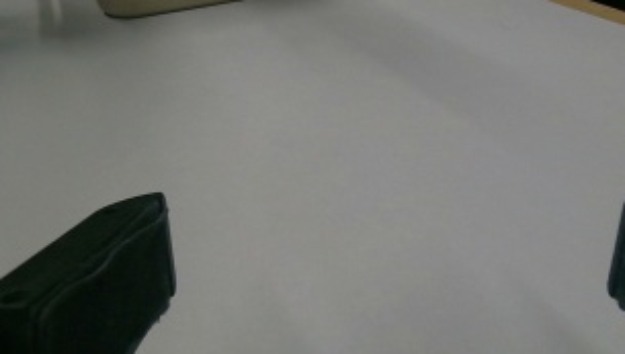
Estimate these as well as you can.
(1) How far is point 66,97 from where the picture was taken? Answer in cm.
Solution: 30.7
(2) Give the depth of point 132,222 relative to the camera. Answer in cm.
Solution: 7.7
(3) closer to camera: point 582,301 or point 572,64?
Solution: point 582,301
